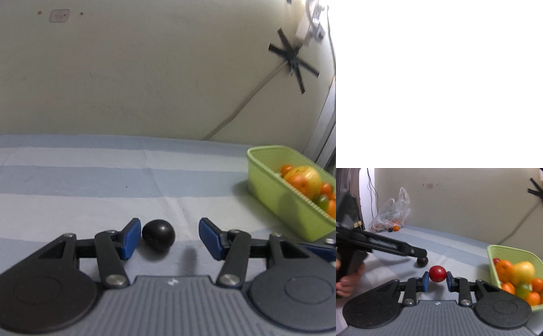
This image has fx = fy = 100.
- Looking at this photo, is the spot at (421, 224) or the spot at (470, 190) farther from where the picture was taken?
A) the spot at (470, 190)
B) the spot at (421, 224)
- B
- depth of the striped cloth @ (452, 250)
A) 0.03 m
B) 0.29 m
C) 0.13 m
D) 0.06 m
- B
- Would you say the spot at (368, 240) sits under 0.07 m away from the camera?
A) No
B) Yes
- A
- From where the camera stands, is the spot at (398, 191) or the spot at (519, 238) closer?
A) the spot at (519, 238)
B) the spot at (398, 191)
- A
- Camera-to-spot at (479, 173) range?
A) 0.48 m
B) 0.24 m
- B
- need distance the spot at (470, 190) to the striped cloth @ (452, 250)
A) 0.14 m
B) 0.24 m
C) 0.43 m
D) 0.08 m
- B
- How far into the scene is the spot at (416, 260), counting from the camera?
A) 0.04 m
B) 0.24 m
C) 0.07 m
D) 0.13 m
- B
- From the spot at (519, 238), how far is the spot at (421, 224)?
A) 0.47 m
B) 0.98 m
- A
